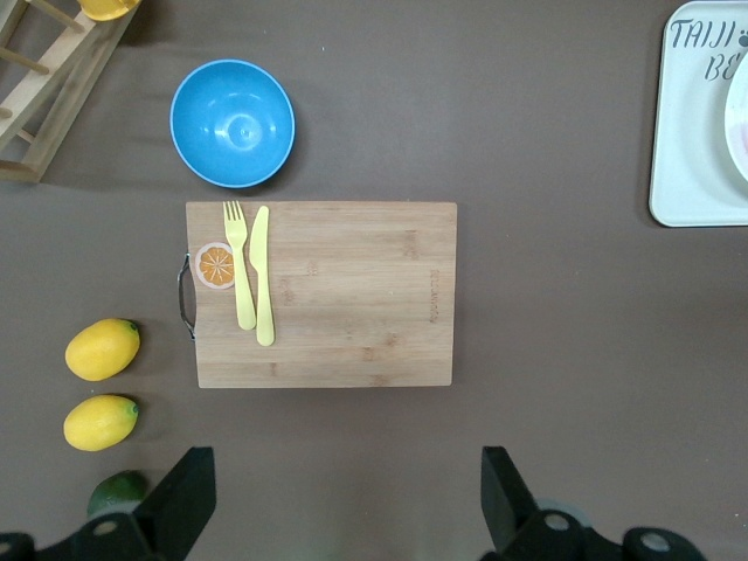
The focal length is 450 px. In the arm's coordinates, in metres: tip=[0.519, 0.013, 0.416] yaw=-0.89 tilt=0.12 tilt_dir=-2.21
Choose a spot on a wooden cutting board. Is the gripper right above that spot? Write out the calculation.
Wooden cutting board: pixel (362, 271)
Going straight down, the gripper lands at: (359, 269)
Offset right in the image ≈ 0.005 m
Offset up in the image ≈ -0.002 m
Image right, in the arm's axes = (cos(yaw), sin(yaw)) = (cos(-0.89), sin(-0.89)) = (0.629, -0.777)
Image up, in the arm's axes = (-sin(yaw), cos(yaw)) = (0.777, 0.629)
Move = offset right × image right + offset up × image up = 0.005 × (0.629, -0.777) + (-0.002) × (0.777, 0.629) = (0.002, -0.005) m
Target = tip + move = (0.519, 0.013) + (0.002, -0.005) = (0.521, 0.008) m
Distance to move = √(0.002² + (-0.005)²) = 0.005 m
Lined up (within 0.02 m)? 0.005 < 0.02, so yes
